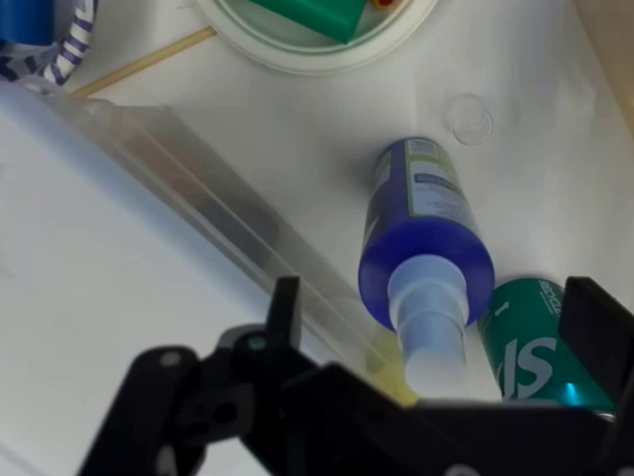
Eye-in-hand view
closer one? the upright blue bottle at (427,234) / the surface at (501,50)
the upright blue bottle at (427,234)
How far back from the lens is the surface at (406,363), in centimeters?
13.7 cm
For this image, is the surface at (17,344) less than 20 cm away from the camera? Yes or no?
no
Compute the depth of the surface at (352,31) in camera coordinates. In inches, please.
10.1 in
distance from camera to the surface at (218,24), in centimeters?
28.0 cm
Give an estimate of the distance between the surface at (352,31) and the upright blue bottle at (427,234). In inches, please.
5.5 in
